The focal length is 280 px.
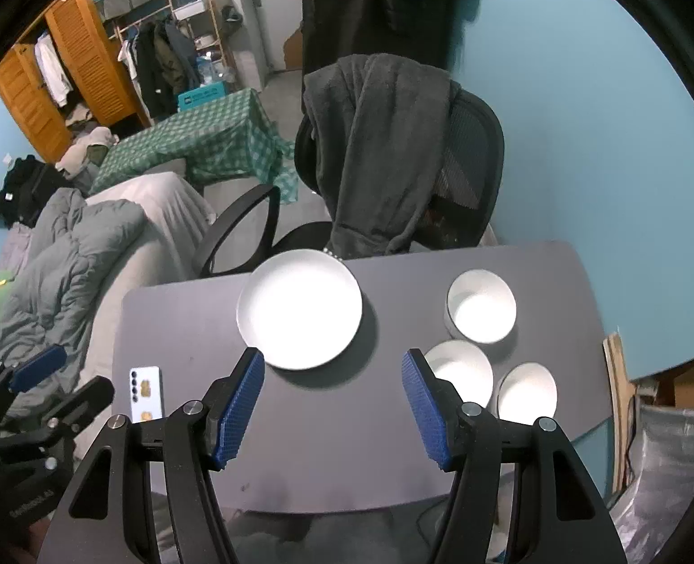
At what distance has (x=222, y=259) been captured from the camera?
1.273m

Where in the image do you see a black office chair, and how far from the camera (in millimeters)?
(471, 142), 408 millimeters

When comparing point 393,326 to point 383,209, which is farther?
point 383,209

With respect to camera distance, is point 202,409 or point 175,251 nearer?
point 202,409

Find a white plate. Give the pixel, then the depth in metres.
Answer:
(299, 309), 0.403 metres

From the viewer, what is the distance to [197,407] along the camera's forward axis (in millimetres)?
74

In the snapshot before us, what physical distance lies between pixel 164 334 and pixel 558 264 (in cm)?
75.7

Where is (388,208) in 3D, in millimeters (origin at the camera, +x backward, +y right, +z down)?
(-596, 92, -164)

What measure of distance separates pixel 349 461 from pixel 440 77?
0.615 metres

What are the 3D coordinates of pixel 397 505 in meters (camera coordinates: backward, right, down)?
(-0.289, 0.075, 0.310)

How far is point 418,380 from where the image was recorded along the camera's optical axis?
9.6 centimetres

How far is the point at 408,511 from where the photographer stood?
76.0 cm

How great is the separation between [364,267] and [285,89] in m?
2.400

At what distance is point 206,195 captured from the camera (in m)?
1.451

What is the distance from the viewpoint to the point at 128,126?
4.706ft

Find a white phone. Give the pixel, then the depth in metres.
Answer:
(146, 394), 0.346 metres

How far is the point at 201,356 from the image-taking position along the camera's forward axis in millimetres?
382

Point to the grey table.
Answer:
(336, 435)

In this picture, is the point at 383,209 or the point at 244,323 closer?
the point at 244,323

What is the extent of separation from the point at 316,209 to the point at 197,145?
771 mm

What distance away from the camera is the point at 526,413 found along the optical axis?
315 mm
